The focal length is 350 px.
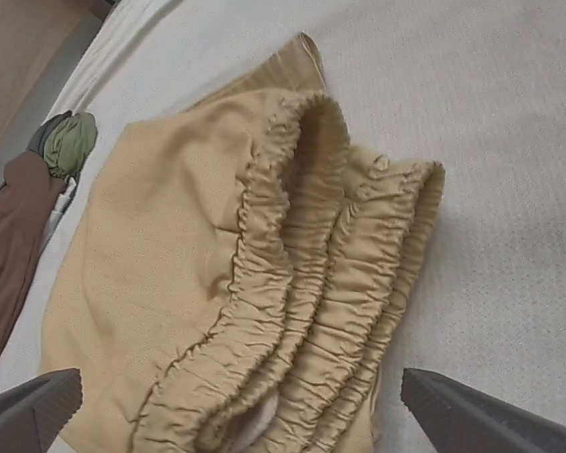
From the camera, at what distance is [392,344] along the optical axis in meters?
0.117

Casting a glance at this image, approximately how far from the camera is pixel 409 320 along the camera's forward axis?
0.117m

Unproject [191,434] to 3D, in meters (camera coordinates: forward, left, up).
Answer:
(0.089, 0.025, -0.060)

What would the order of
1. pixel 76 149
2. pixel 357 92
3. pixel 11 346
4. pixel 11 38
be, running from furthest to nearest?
pixel 11 38 → pixel 76 149 → pixel 11 346 → pixel 357 92

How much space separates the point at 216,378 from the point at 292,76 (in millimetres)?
173

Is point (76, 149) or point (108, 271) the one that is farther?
point (76, 149)

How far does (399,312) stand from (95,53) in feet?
3.427

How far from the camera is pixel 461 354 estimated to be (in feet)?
0.335

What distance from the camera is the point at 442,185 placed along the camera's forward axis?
0.390 feet

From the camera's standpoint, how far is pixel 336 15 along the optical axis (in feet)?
0.698

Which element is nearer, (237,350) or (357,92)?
(237,350)

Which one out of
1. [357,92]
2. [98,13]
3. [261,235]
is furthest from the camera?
[98,13]

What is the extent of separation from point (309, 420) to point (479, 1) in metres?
0.201

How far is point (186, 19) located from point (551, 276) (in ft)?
1.633

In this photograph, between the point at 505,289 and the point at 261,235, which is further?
the point at 261,235

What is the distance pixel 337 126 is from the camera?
12.5 centimetres

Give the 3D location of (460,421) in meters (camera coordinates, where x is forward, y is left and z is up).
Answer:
(0.070, -0.041, -0.044)

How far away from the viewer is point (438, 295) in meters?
0.114

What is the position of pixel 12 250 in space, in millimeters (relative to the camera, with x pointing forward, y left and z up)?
(398, 375, -40)

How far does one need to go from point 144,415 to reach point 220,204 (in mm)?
91

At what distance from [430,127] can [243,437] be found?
0.138m

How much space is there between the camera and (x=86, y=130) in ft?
1.476

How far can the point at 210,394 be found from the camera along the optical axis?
97 millimetres
